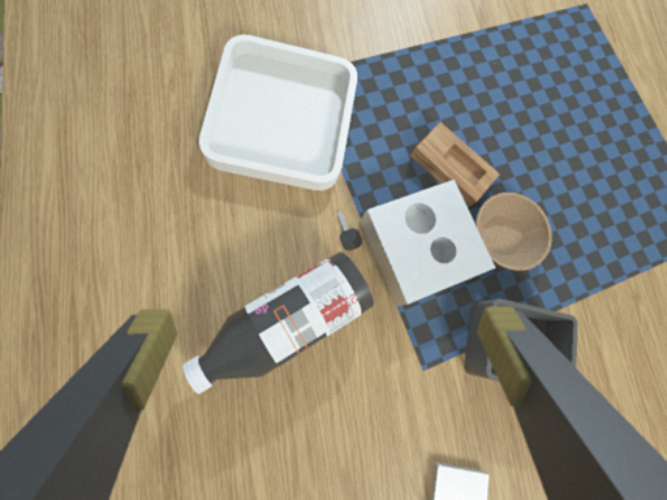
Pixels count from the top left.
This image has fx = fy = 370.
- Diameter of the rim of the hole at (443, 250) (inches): 1.1
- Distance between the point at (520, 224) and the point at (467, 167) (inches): 3.7
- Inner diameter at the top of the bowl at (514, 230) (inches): 3.3
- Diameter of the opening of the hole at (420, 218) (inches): 1.4
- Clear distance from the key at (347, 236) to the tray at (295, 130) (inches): 1.2
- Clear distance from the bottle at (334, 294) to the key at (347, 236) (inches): 0.8
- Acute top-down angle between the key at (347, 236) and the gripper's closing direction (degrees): 68
